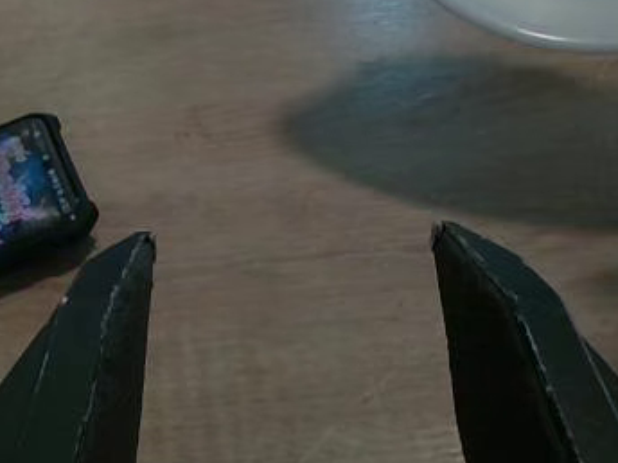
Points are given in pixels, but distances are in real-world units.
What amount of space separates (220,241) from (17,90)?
143 mm

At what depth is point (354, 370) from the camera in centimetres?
22.5

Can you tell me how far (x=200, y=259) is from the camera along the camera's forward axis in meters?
0.255

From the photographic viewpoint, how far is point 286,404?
218 mm

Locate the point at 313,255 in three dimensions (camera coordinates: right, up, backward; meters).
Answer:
(0.001, -0.008, -0.254)

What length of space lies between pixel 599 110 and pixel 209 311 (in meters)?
0.175

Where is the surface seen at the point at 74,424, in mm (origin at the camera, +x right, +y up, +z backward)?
(-23, -19, -70)

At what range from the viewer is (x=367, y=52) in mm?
329

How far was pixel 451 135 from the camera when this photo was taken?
0.960 ft

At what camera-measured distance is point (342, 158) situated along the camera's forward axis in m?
0.285

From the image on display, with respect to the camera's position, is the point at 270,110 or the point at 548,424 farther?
the point at 270,110

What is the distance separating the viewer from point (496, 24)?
24.3 cm

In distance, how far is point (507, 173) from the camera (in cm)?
27.8

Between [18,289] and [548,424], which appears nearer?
[548,424]

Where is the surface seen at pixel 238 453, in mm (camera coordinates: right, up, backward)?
(-20, -61, -209)

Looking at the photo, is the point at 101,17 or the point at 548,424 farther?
the point at 101,17

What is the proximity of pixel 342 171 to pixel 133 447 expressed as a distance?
0.198m

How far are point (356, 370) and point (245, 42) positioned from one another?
0.587ft

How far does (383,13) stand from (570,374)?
0.968ft

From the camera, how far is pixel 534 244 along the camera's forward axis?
253mm

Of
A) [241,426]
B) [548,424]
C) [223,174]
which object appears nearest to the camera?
[548,424]

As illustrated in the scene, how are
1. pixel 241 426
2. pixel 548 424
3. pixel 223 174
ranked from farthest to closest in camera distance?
1. pixel 223 174
2. pixel 241 426
3. pixel 548 424

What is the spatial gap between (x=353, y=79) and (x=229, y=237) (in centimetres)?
10.0
